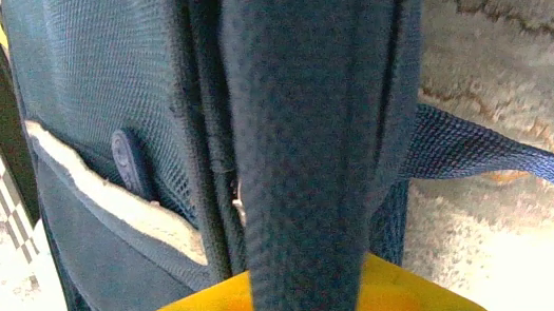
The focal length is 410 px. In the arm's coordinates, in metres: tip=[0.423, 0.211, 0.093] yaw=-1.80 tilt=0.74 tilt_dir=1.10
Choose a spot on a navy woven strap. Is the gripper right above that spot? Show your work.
Navy woven strap: pixel (303, 70)
Spot straight below the gripper: (427, 185)
Gap right in the image ≈ 0.014 m (measured parallel to the ground, though from here the point appears left of the landing spot)
Gap up in the image ≈ 0.050 m
Image right, in the arm's axes = (cos(yaw), sin(yaw)) = (cos(-1.80), sin(-1.80)) = (-0.227, -0.974)
Image up, in the arm's axes = (-sin(yaw), cos(yaw)) = (0.974, -0.227)
Move = gap right * image right + gap up * image up = 0.014 * (-0.227, -0.974) + 0.050 * (0.974, -0.227) = (0.046, -0.025) m
Target = tip + move = (0.423, 0.211) + (0.046, -0.025) = (0.469, 0.186) m
Length of the move = sqrt(0.046^2 + (-0.025)^2) = 0.052 m
Lined up (within 0.02 m)? 0.052 >= 0.02, so no
